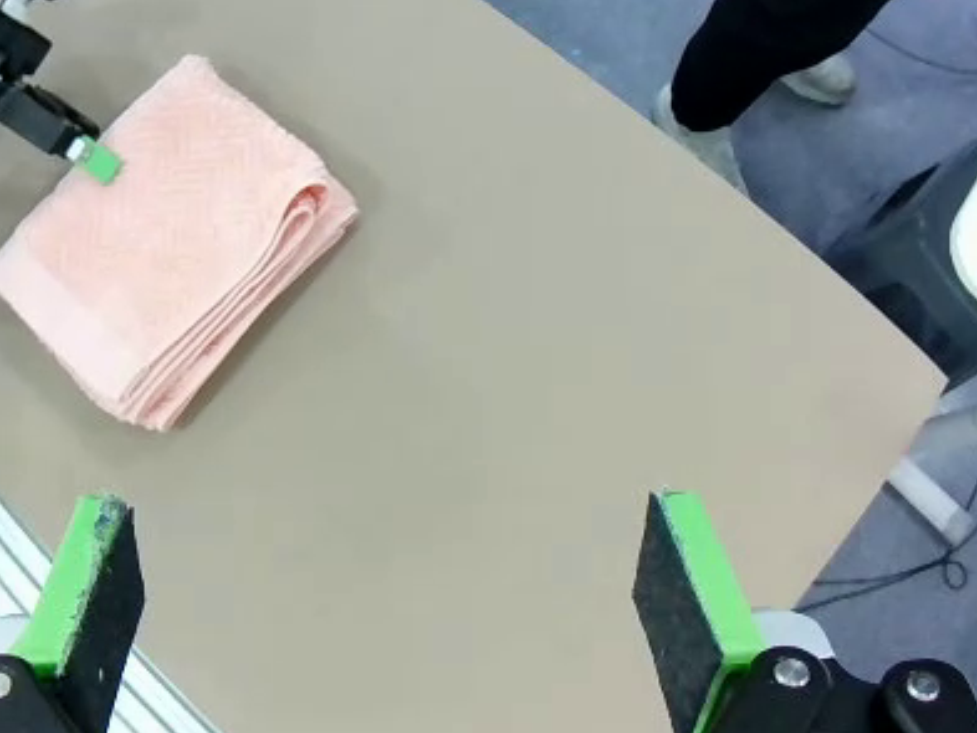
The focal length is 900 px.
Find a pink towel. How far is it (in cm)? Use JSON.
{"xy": [140, 277], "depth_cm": 68.1}
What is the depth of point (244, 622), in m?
0.66
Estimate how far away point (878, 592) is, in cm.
137.8
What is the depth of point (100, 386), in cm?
65.9
